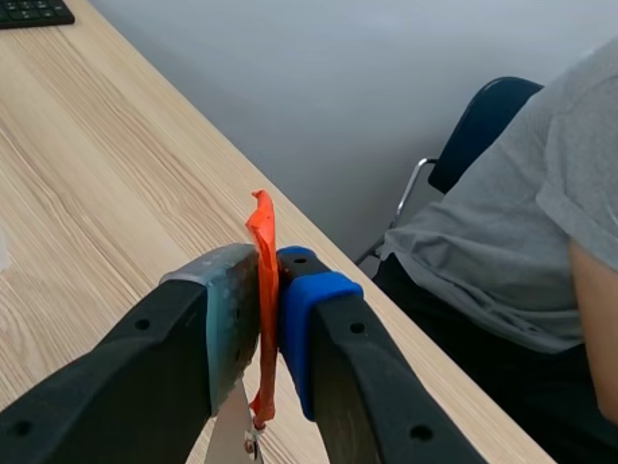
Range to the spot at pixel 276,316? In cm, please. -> 12.1
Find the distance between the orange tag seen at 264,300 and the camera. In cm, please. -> 12.0
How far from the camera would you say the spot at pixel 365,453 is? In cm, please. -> 6.8
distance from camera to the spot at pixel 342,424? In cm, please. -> 8.3
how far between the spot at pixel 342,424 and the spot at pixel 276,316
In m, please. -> 0.042
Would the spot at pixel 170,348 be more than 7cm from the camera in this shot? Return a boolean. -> true
